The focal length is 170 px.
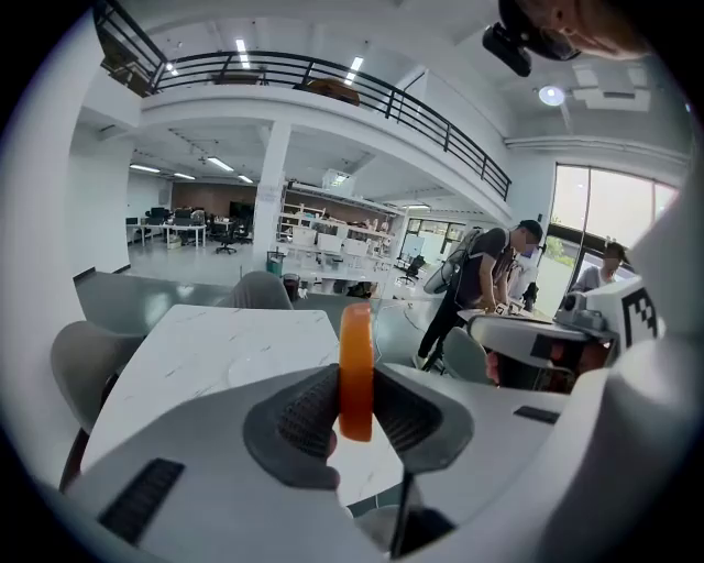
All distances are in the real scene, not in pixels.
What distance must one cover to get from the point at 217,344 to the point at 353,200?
238.7 cm

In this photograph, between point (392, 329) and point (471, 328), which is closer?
point (471, 328)

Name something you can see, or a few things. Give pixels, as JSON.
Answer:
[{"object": "orange crust", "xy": [355, 370]}]

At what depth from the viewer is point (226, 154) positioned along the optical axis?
9.751ft

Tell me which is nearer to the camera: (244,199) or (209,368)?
(209,368)

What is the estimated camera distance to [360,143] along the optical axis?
6.207 ft

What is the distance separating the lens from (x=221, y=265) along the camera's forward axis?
3.355 m

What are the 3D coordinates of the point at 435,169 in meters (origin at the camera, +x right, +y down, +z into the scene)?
(1.367, -1.835, 2.273)

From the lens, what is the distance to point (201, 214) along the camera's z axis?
4.059 m

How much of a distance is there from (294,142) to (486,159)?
411.7 cm

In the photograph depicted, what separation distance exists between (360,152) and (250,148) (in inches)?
100.17

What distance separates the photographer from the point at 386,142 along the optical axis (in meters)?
1.935

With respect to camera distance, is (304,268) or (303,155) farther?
(303,155)

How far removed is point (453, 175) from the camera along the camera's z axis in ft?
7.846

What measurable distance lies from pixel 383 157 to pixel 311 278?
227.2cm

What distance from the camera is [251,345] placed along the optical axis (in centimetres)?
47.0

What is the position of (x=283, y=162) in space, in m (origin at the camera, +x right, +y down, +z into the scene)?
(-0.873, -1.513, 1.759)

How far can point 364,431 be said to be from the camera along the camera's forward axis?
9.1 cm
